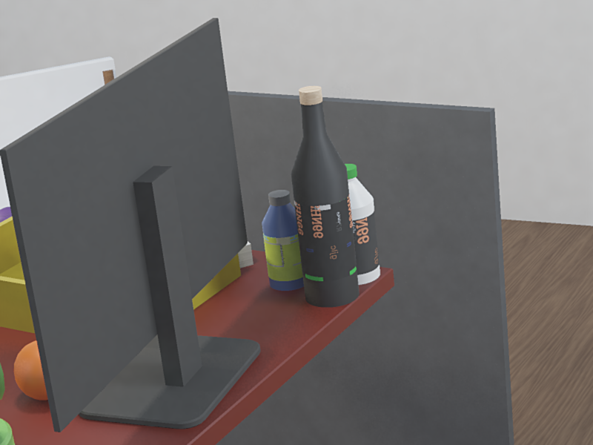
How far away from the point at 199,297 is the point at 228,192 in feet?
0.564

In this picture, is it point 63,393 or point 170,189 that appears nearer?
point 63,393

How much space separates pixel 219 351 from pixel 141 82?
37.7 cm

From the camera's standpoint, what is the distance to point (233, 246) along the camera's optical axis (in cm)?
190.6

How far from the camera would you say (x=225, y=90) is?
1862 millimetres

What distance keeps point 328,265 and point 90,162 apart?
1.506 feet

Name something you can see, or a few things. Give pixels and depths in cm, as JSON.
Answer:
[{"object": "monitor", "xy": [133, 239], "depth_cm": 163.7}]

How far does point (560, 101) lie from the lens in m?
4.287

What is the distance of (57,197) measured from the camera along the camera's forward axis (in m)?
1.478

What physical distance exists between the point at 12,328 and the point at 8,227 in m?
0.244

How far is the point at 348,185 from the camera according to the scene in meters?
1.877

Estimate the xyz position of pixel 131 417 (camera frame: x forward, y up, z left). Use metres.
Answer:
(1.660, -0.233, 0.197)

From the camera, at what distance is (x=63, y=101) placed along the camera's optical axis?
11.741 ft

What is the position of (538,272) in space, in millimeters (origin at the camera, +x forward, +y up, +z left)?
(4112, -148, -716)

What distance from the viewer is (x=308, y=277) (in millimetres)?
1907

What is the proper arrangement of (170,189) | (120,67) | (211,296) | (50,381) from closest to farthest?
1. (50,381)
2. (170,189)
3. (211,296)
4. (120,67)

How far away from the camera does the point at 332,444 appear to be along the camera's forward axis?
2.671 m

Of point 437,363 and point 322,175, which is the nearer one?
point 322,175
